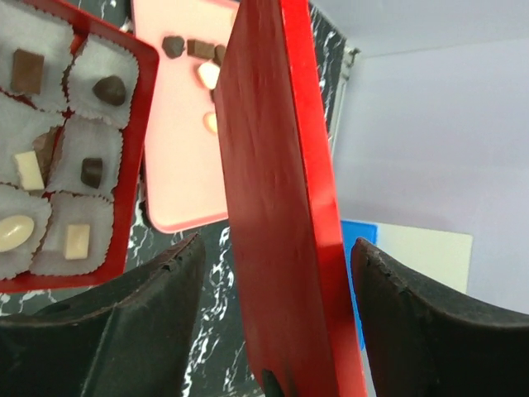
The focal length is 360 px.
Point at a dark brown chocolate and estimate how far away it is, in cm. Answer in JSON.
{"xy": [29, 62], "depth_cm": 31.5}
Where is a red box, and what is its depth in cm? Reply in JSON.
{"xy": [85, 22], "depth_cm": 33.5}
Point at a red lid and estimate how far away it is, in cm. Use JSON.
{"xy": [282, 353], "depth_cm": 17.3}
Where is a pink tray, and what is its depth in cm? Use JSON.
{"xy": [187, 204], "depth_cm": 49.1}
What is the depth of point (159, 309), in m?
0.10
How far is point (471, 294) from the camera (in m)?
0.62
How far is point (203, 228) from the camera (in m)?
0.52
